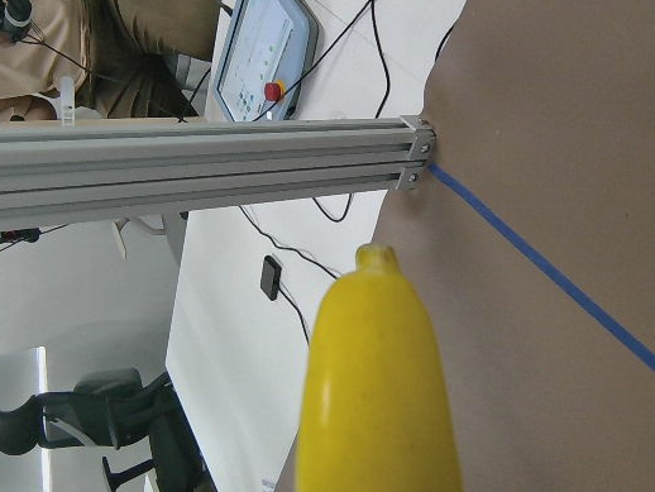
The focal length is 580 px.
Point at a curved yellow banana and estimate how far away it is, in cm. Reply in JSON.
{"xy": [377, 458], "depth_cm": 12.5}
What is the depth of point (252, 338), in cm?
119.3
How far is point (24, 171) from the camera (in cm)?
36.0
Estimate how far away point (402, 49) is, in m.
0.728
